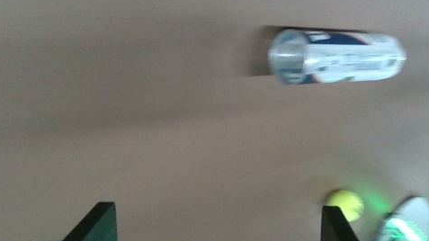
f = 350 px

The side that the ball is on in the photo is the right.
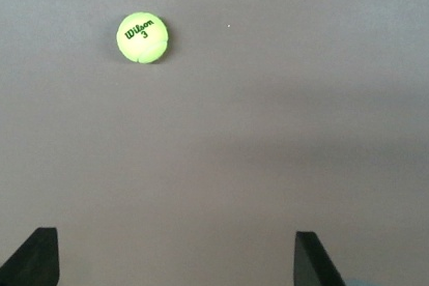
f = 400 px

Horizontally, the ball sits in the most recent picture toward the left.
